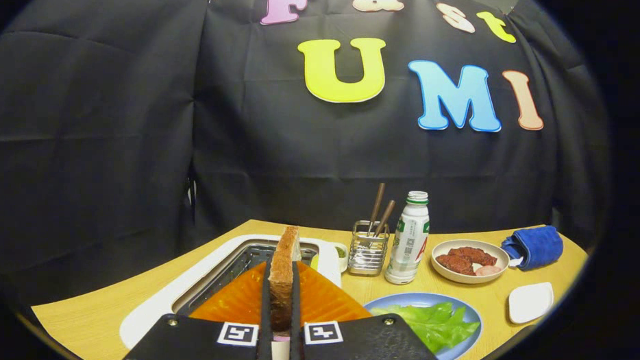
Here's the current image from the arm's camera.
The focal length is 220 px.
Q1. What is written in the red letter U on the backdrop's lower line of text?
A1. The letter U is yellow, not red.

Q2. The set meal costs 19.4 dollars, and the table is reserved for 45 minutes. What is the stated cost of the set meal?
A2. 19.4 dollars

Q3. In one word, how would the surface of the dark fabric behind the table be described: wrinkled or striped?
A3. Wrinkled

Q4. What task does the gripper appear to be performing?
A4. Handling a piece of food

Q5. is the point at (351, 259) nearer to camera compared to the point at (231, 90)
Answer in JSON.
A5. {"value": true}

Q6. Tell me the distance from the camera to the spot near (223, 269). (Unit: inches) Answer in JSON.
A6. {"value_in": 7.1}

